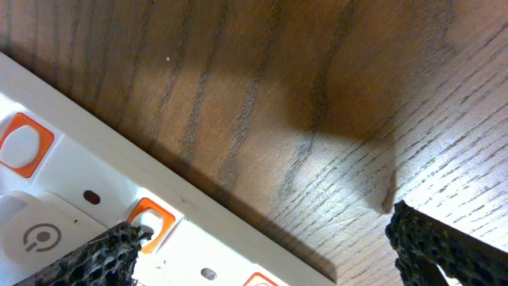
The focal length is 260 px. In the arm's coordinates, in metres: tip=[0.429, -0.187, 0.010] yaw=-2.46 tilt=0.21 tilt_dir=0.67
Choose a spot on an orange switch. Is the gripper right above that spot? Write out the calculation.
Orange switch: at (152, 218)
Where the gripper would land: (260, 206)
Gap right in the image ≈ -0.039 m
Gap up in the image ≈ 0.003 m
Image right, in the arm's axes = (cos(yaw), sin(yaw)) = (cos(-2.46), sin(-2.46)) = (-0.777, -0.630)
Image up, in the arm's axes = (-sin(yaw), cos(yaw)) = (0.630, -0.777)
Move = gap right × image right + gap up × image up = -0.039 × (-0.777, -0.630) + 0.003 × (0.630, -0.777) = (0.032, 0.022) m
New position = tip + move = (0.429, -0.187) + (0.032, 0.022) = (0.461, -0.165) m
Length of the move = √(0.032² + 0.022²) = 0.039 m
Lined up (within 0.02 m)? 0.039 ≥ 0.02, so no
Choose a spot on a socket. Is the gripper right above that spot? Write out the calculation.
Socket: at (72, 179)
Where the gripper would land: (260, 206)
Gap right in the image ≈ -0.067 m
Gap up in the image ≈ 0.019 m
Image right, in the arm's axes = (cos(yaw), sin(yaw)) = (cos(-2.46), sin(-2.46)) = (-0.777, -0.630)
Image up, in the arm's axes = (-sin(yaw), cos(yaw)) = (0.630, -0.777)
Move = gap right × image right + gap up × image up = -0.067 × (-0.777, -0.630) + 0.019 × (0.630, -0.777) = (0.064, 0.027) m
New position = tip + move = (0.429, -0.187) + (0.064, 0.027) = (0.493, -0.160) m
Length of the move = √(0.064² + 0.027²) = 0.069 m
Lined up (within 0.02 m)? 0.069 ≥ 0.02, so no
